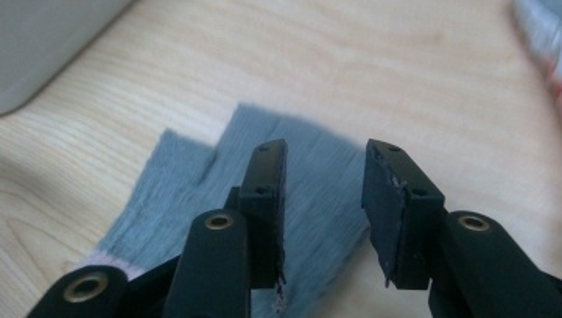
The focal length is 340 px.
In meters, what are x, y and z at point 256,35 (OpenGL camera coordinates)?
(-0.017, 0.087, -0.236)

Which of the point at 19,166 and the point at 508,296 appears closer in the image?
the point at 508,296

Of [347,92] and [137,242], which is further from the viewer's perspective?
[347,92]

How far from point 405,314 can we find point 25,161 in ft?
0.752

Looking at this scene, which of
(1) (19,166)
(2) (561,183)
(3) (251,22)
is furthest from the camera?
(3) (251,22)

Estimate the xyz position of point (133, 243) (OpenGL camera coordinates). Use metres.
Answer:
(-0.073, -0.042, -0.169)

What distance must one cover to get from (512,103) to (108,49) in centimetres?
26.9

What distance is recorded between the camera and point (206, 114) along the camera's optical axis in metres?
0.208

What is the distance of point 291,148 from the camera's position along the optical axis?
0.586 ft

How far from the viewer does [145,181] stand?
0.187 m

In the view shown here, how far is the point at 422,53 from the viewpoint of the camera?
0.206 metres

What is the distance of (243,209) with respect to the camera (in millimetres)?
79

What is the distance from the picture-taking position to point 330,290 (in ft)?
0.484

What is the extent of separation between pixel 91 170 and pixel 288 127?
0.118 m

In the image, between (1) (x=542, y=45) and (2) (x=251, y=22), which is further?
(2) (x=251, y=22)

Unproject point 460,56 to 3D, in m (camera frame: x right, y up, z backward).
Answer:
(0.109, 0.062, -0.200)

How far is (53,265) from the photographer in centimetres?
17.4

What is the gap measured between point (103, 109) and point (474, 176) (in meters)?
0.222

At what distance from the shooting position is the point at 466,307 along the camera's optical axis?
60mm

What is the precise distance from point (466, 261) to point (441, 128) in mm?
134

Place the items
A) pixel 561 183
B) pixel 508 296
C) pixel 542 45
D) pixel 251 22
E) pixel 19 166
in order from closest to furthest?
pixel 508 296
pixel 561 183
pixel 542 45
pixel 19 166
pixel 251 22

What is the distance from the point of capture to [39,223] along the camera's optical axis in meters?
0.187

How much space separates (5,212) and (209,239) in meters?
0.189
